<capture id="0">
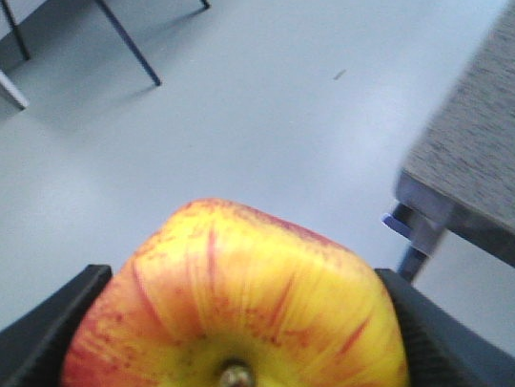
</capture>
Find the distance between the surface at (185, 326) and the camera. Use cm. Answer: 8.7
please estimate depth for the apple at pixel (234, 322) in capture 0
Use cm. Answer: 8.7
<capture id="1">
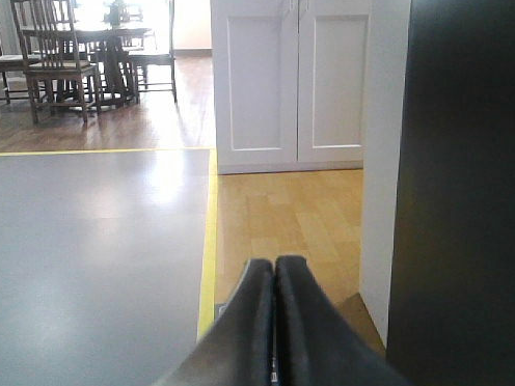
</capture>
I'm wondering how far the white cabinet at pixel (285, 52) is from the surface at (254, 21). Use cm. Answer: 22.2
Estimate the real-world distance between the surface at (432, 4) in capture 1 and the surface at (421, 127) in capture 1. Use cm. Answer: 23.4
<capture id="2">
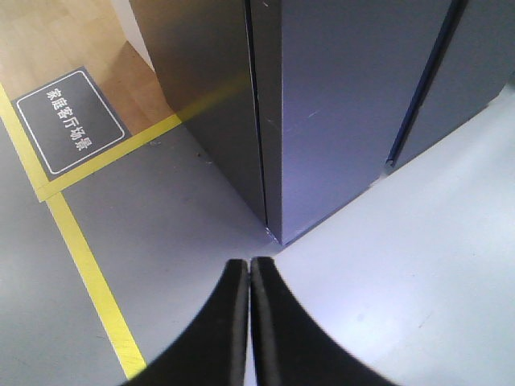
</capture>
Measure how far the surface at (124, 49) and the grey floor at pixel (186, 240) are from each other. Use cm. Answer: 87.2
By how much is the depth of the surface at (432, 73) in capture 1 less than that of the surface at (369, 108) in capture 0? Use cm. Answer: 32.7
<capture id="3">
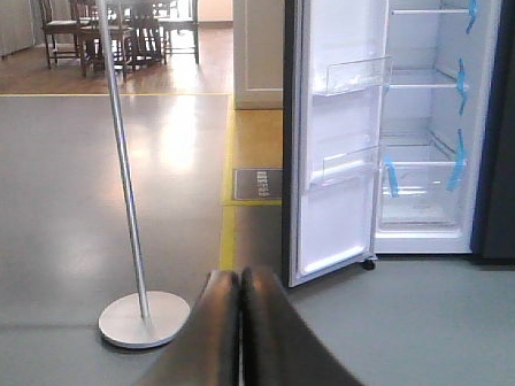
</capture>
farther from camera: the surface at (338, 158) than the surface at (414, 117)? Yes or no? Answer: no
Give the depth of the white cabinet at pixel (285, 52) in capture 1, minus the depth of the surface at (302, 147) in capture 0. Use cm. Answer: 145.4
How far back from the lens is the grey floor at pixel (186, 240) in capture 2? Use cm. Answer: 116.0
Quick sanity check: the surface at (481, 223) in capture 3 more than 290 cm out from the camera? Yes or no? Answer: no
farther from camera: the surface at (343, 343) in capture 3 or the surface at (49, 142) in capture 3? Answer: surface at (49, 142) in capture 3
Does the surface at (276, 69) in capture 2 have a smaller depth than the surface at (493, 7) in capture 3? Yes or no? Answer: yes
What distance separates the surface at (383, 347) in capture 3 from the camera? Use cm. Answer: 156.4
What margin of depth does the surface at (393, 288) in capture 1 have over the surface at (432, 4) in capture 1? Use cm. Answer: 34.1
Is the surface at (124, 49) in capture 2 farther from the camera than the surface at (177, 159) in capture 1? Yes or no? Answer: no
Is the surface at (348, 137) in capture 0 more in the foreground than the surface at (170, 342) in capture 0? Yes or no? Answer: no
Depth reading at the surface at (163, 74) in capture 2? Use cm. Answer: 116.0
